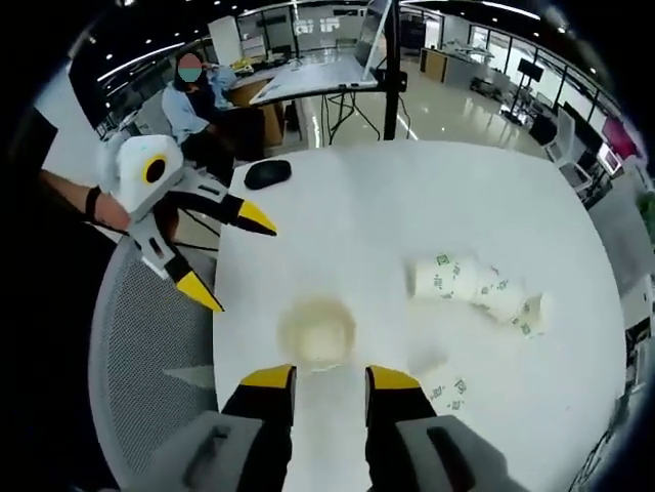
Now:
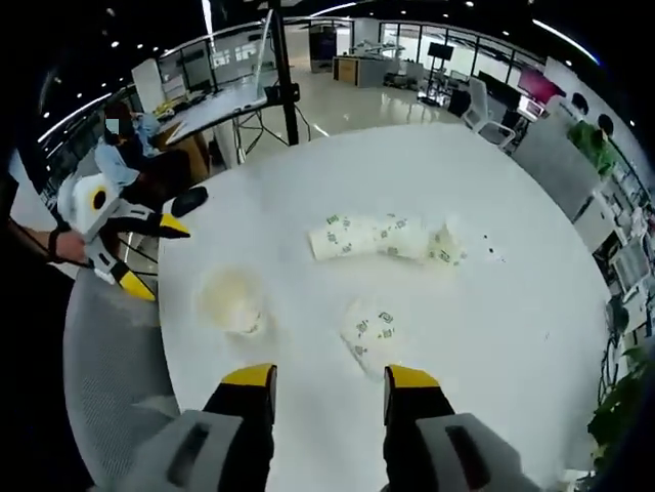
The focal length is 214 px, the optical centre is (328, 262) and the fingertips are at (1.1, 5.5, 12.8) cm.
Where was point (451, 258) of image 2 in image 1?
[530, 332]
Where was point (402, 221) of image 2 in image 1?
[504, 283]
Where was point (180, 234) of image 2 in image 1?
[264, 230]
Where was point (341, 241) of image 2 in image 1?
[445, 287]
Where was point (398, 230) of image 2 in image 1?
[499, 291]
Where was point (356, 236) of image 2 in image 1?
[460, 285]
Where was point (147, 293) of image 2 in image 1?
[208, 299]
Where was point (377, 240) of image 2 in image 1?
[476, 294]
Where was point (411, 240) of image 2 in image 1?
[505, 303]
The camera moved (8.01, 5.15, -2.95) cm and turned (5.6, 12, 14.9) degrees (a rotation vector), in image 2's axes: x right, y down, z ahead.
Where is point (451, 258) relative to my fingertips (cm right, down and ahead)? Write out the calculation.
In image 1: (530, 332)
Lens distortion: too large to triangulate
Depth by eye: about 25.8 cm
Right of the camera: about 16.8 cm
Down from the camera: about -0.5 cm
Offset = (right, down, depth) - fingertips = (16.8, -0.5, 25.8) - (1.1, 5.5, 12.8) = (15.7, -6.0, 13.0) cm
Would the fingertips close on that exact spot? no
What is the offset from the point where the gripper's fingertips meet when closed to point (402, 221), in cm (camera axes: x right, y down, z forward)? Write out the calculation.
In image 1: (504, 283)
Lens distortion: too large to triangulate
Depth by eye: about 27.9 cm
Right of the camera: about 10.2 cm
Down from the camera: about -5.6 cm
Offset = (right, down, depth) - fingertips = (10.2, -5.6, 27.9) - (1.1, 5.5, 12.8) = (9.1, -11.1, 15.1) cm
Would the fingertips close on that exact spot? no
